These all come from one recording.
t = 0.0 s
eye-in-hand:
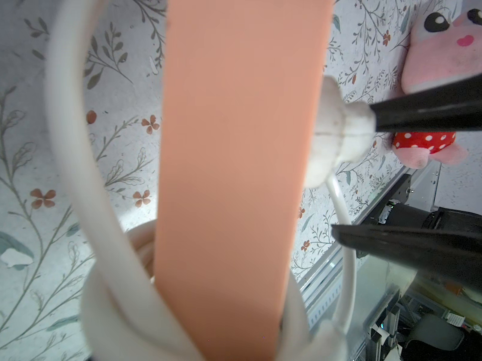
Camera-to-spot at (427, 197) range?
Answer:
The camera is 25 inches from the spot at (427, 197).
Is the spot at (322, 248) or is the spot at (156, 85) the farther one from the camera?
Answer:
The spot at (322, 248), by depth.
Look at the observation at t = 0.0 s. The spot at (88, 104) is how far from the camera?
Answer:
It's about 4 inches away.
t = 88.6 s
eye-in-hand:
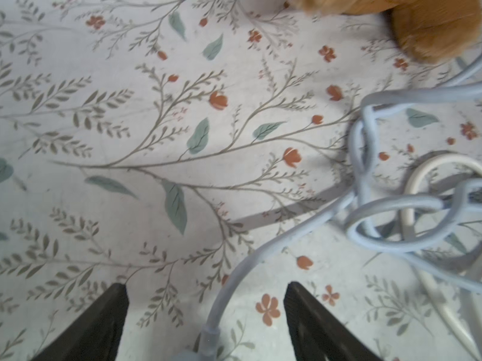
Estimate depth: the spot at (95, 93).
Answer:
Approximately 6 inches.
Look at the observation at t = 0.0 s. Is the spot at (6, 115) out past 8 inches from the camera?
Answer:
no
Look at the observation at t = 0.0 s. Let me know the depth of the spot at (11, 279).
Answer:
Estimated at 4 inches.
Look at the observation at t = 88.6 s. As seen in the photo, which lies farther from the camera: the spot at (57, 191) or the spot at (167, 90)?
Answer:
The spot at (167, 90) is the more distant one.
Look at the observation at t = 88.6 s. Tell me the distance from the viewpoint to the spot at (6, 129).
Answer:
5 inches from the camera.
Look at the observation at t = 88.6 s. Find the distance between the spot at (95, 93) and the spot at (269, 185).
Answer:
Somewhere around 6 inches.
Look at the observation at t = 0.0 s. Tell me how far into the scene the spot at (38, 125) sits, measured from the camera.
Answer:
4 inches.
